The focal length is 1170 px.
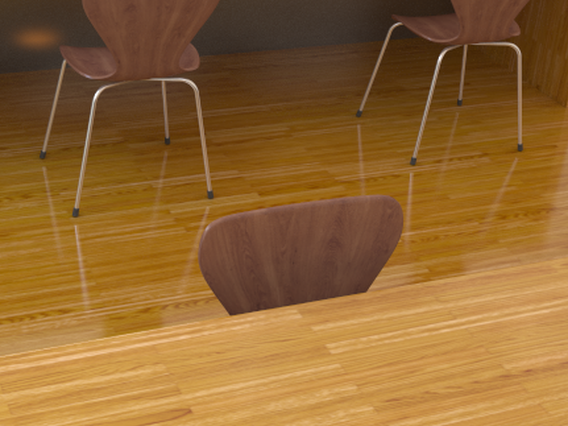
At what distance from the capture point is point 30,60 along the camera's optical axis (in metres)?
4.05

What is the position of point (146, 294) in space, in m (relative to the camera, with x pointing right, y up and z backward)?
(-0.35, -0.21, -2.95)

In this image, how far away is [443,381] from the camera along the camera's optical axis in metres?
1.78

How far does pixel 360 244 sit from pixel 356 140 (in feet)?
5.88

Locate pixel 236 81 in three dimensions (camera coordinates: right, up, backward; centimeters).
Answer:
(-17, 47, -418)

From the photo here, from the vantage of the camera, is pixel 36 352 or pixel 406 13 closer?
pixel 36 352

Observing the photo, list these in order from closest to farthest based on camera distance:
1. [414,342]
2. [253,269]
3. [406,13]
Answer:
[414,342]
[253,269]
[406,13]

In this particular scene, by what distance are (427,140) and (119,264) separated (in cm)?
130

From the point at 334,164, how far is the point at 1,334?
1328 mm

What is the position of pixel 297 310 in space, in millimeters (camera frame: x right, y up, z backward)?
(20, -156, -1895)

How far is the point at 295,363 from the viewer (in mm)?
1775

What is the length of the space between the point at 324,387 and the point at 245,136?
2129mm

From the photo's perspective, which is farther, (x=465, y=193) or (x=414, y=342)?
(x=465, y=193)

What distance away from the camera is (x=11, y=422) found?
62.4 inches

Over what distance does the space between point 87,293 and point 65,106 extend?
1106 mm

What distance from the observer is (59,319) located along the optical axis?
9.25 ft

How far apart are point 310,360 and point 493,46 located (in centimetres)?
304

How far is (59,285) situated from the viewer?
9.66 feet

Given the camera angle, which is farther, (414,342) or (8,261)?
(8,261)

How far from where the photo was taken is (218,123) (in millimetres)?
3859

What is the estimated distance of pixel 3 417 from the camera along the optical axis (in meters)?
1.59

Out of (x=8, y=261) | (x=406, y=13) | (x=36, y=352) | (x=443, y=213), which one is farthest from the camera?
(x=406, y=13)

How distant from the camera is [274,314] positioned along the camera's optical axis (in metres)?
1.88
